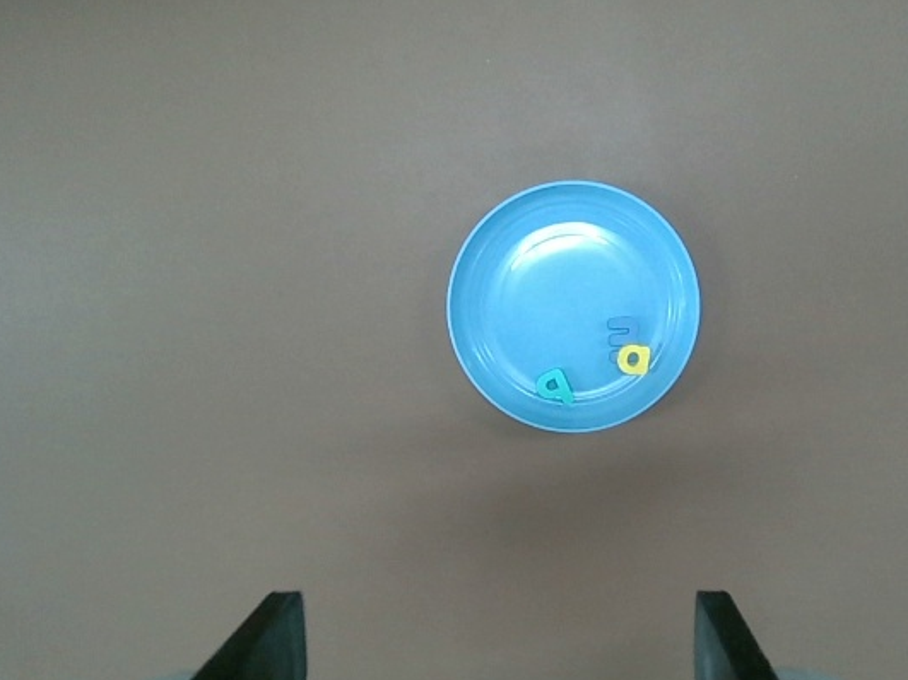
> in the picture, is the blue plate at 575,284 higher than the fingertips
yes
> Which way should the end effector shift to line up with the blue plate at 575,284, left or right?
right
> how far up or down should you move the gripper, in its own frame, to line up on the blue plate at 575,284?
up: 0.087 m
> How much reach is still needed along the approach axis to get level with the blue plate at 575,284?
0.380 m
